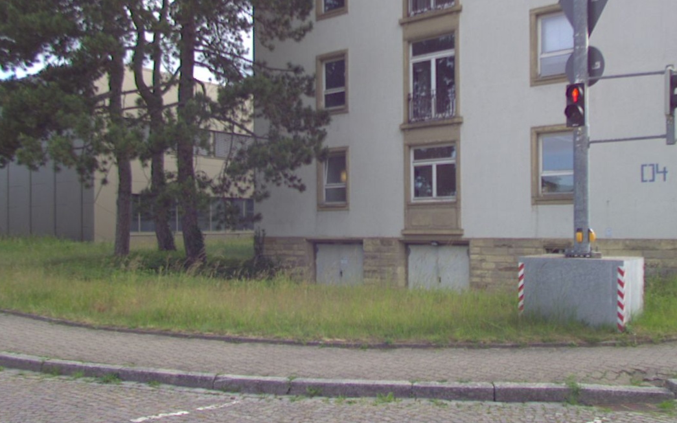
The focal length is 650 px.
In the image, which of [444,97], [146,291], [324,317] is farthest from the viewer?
[444,97]

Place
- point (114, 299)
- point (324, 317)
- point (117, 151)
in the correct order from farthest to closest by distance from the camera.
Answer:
1. point (117, 151)
2. point (114, 299)
3. point (324, 317)

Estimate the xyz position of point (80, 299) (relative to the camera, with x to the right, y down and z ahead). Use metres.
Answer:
(-4.56, 1.51, 11.52)

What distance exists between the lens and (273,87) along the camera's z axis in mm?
18826

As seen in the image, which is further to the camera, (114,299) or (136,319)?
(114,299)

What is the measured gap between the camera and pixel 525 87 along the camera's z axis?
63.0 feet

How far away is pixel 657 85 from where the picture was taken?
16901 mm

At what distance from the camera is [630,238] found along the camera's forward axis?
17183 millimetres

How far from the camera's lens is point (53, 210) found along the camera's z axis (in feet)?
119

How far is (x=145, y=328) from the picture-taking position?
29.9ft

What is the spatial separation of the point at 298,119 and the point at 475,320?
12.8 meters

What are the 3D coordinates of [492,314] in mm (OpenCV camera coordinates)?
(2127, 1376, 8825)

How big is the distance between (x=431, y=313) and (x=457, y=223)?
39.6 feet

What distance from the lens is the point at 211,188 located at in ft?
62.2

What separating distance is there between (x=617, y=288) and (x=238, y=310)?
5.28 meters

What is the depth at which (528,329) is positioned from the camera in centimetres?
839

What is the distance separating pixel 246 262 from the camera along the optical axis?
26.0 meters

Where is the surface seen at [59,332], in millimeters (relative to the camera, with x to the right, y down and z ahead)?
(-4024, 1701, 9441)

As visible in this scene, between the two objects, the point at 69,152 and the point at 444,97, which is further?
the point at 444,97

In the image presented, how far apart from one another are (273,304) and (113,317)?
2.50 meters

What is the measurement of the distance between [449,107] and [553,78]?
3407mm

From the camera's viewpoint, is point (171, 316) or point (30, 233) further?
point (30, 233)

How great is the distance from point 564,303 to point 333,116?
53.0 feet
